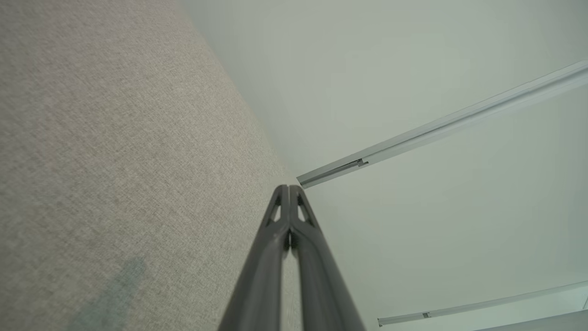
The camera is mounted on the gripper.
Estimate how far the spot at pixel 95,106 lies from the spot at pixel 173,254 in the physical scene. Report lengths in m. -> about 0.116 metres
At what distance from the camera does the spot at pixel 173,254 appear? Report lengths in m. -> about 0.162 metres
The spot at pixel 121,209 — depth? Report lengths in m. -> about 0.142 metres
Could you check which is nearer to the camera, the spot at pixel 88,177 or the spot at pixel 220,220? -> the spot at pixel 88,177
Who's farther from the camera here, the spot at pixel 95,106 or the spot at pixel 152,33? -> the spot at pixel 152,33
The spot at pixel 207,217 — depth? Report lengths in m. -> about 0.200 metres
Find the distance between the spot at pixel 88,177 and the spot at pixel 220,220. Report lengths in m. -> about 0.108 metres
